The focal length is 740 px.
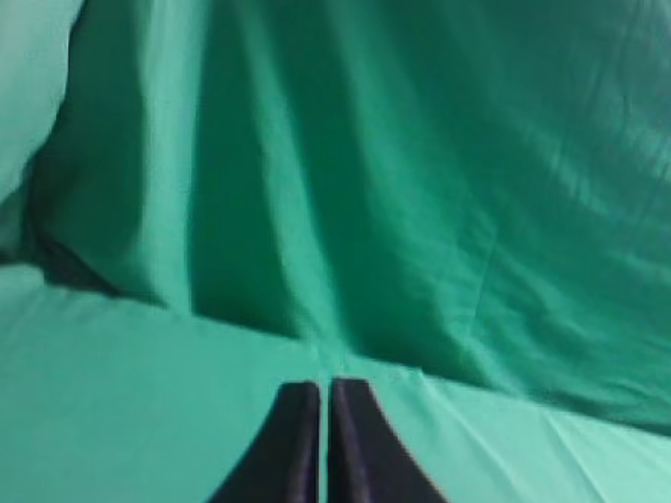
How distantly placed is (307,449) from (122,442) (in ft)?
1.432

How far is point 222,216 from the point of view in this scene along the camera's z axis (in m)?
0.726

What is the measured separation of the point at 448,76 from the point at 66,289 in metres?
0.403

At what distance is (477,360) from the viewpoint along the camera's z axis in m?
0.793

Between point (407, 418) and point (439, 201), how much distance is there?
0.678 feet

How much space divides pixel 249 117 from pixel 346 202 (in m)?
0.122

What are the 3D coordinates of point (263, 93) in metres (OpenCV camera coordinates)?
(-0.066, -0.144, 0.676)

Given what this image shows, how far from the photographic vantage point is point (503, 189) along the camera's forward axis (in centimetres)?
70.6

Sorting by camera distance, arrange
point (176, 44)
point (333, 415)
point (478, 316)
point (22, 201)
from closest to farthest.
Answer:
point (333, 415) → point (176, 44) → point (22, 201) → point (478, 316)

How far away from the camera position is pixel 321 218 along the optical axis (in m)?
0.731

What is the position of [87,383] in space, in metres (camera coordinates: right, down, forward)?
(-0.185, 0.098, 0.556)

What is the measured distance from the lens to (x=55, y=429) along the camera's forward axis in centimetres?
48.7

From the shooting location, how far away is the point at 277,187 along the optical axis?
708 mm

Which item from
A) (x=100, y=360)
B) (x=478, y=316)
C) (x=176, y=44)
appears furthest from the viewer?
(x=478, y=316)

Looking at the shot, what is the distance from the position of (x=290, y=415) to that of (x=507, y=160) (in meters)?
0.615

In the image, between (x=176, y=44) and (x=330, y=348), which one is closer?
(x=176, y=44)

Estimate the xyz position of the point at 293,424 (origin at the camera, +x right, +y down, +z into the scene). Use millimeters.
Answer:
(-6, 23, 100)

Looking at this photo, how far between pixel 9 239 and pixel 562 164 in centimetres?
52.4

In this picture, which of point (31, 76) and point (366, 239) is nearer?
point (31, 76)

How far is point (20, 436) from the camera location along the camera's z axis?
46.8cm

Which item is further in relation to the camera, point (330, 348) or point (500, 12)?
point (330, 348)

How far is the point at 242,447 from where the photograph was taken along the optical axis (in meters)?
0.537

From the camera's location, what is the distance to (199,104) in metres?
0.687
